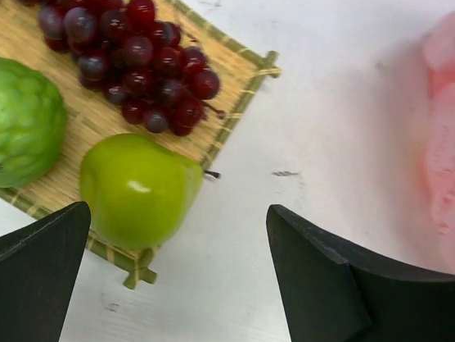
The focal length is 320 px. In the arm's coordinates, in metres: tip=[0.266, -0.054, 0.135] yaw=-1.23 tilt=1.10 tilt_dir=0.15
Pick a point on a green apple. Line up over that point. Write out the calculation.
Green apple: pixel (139, 186)
Going straight down, the gripper lands at: (159, 213)
Error right in the image ≈ -0.013 m
Error up in the image ≈ 0.014 m
Image right, in the arm's axes = (cos(yaw), sin(yaw)) = (cos(-1.23), sin(-1.23)) = (0.334, -0.942)
Image up, in the arm's axes = (-sin(yaw), cos(yaw)) = (0.942, 0.334)
Move = error right * image right + error up * image up = -0.013 * (0.334, -0.942) + 0.014 * (0.942, 0.334) = (0.009, 0.017) m
Goal = tip + move = (0.266, -0.054) + (0.009, 0.017) = (0.275, -0.037) m
Distance to move = sqrt(0.009^2 + 0.017^2) = 0.019 m
Already lined up (within 0.02 m)? 0.019 < 0.02, so yes
